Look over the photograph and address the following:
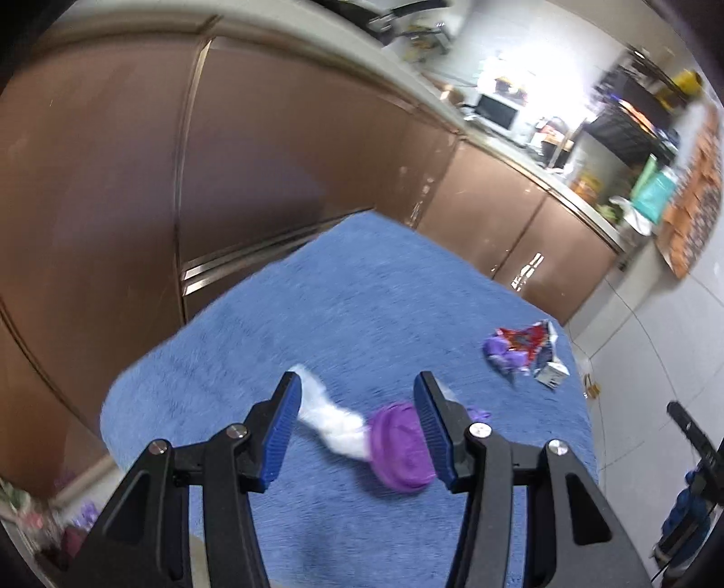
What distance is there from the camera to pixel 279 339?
27.5cm

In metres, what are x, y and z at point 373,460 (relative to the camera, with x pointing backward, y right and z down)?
(-0.193, 0.012, 0.122)

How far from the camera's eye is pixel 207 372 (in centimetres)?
21.5

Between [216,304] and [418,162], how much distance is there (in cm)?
79.2

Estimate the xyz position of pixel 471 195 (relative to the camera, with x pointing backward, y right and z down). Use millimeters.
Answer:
(-1128, 516, -502)

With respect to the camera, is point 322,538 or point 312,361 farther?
point 312,361

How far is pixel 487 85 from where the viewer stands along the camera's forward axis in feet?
3.952

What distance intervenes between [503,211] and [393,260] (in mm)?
915

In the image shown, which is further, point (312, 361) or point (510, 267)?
point (510, 267)

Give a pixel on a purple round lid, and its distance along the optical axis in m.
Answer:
(400, 452), 0.193 m

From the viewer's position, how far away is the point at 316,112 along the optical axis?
346 mm

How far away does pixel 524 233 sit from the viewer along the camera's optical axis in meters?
1.072

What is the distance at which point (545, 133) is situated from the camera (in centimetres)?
114.5

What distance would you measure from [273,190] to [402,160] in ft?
1.512

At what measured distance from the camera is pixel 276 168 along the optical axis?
36.7cm

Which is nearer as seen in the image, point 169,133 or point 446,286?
point 169,133

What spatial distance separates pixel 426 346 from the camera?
1.134ft

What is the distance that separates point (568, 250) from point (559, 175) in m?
0.659

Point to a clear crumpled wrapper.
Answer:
(326, 414)
